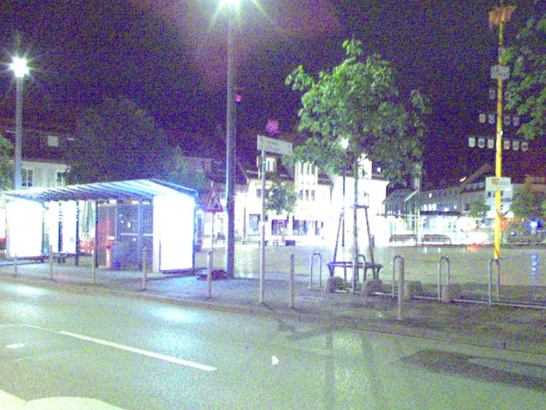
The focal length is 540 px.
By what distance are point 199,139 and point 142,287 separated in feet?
143

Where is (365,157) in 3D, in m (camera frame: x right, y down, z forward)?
(2.03, -1.01, 12.03)

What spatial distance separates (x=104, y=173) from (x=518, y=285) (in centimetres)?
2510

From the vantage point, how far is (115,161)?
103ft

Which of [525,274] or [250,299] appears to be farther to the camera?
[525,274]

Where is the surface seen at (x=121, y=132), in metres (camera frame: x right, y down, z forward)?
(-9.11, -4.20, 31.79)

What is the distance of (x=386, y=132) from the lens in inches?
465

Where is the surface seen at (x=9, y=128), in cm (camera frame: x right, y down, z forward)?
(-1947, -547, 3850)

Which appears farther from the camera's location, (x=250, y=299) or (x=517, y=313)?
(x=250, y=299)

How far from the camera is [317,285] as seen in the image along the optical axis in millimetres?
12646

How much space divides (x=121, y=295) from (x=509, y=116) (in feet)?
63.8

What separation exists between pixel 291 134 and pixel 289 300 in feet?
190

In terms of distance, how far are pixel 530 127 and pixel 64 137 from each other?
3838 centimetres

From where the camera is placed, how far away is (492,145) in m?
23.7

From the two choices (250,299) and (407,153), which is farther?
(407,153)

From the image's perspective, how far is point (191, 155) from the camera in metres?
50.3

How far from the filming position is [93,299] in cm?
1098

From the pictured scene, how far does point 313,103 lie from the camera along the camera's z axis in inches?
466

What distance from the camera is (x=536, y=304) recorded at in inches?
368

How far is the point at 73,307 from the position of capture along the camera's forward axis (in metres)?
9.68

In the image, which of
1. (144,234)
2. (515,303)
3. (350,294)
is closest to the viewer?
(515,303)

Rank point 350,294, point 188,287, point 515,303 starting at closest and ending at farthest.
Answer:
point 515,303 → point 350,294 → point 188,287

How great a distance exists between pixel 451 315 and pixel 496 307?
114cm
